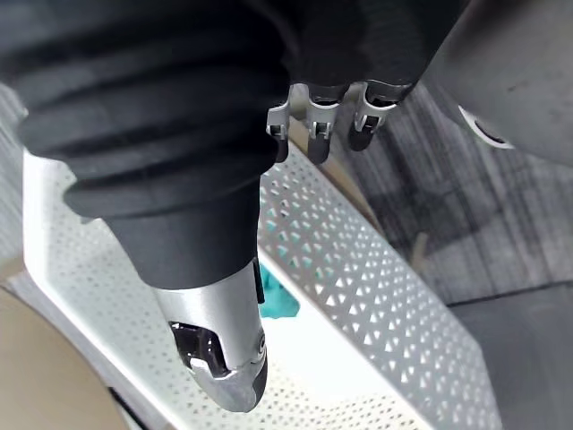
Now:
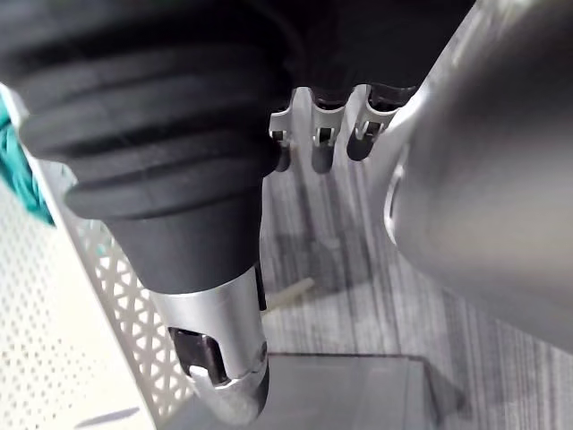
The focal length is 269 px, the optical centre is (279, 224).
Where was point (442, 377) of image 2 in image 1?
out of view
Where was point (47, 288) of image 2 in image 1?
hidden
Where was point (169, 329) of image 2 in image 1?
on the gripper
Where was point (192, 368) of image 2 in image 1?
on the gripper
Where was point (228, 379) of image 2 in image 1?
on the gripper
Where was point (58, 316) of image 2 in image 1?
hidden
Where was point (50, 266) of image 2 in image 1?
hidden
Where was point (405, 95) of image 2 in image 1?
on the gripper
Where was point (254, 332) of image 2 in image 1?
on the gripper
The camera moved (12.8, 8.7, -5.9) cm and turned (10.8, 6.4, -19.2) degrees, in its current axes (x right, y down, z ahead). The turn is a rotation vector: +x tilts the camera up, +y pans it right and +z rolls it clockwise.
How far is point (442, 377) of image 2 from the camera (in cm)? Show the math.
Match in image 1: out of view, so can't triangulate
Depth: about 55.1 cm
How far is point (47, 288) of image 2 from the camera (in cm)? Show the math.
Match in image 1: hidden, so can't triangulate
Depth: about 33.3 cm
